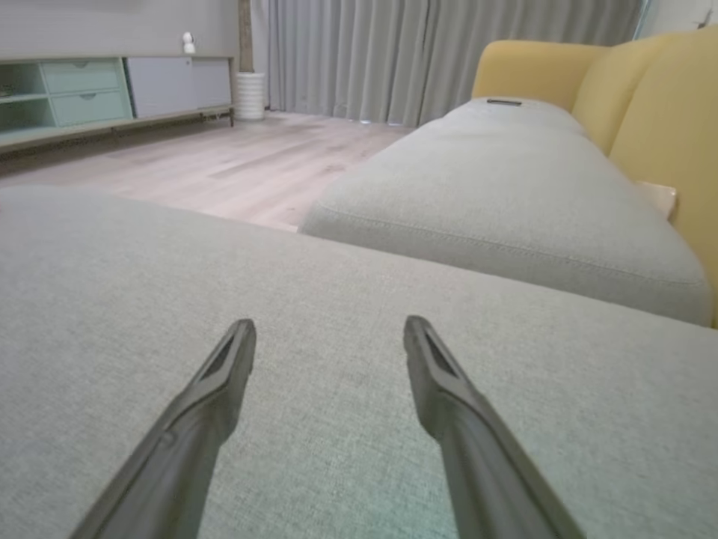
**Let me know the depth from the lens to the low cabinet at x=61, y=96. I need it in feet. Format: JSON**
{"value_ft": 5.7}

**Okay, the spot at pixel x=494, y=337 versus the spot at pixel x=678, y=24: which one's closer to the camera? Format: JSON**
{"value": "spot at pixel x=494, y=337"}

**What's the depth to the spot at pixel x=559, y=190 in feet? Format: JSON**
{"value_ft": 2.0}

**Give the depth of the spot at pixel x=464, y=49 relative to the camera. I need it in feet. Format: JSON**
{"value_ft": 10.7}

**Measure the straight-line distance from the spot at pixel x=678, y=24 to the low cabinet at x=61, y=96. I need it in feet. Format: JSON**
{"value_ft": 10.1}

